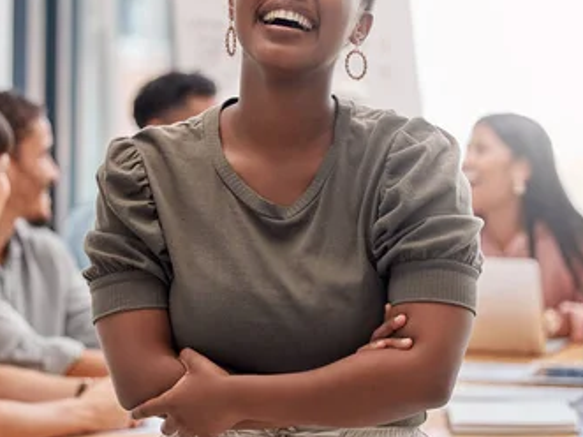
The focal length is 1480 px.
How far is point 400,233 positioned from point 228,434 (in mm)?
275

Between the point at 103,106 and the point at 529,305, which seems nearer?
the point at 529,305

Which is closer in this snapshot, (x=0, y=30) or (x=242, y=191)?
(x=242, y=191)

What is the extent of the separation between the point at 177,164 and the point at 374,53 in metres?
3.58

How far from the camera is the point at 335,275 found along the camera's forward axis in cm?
153

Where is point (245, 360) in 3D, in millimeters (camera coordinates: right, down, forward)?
(-48, 149, 1547)

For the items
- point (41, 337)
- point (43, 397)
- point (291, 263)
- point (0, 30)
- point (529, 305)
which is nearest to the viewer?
point (291, 263)

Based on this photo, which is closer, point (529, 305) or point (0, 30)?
point (529, 305)

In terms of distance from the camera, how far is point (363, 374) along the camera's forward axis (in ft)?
4.89

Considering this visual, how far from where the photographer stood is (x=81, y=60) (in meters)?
6.06

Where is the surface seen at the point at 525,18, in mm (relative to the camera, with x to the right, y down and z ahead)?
(866, -739, 5489)

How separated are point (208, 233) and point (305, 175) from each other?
12 centimetres

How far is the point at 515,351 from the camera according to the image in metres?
4.03

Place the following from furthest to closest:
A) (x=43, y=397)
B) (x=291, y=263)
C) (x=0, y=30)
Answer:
(x=0, y=30) → (x=43, y=397) → (x=291, y=263)

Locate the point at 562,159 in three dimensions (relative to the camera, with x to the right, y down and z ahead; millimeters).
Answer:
(1005, -219, 5497)

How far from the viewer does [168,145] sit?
5.32 ft

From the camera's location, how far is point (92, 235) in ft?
5.21

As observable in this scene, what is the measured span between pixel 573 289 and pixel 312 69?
3147 millimetres

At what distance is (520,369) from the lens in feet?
12.1

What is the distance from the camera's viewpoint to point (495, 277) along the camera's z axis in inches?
160

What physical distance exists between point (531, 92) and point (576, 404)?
251 cm

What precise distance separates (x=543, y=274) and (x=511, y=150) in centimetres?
40

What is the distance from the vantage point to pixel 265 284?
1.52 m
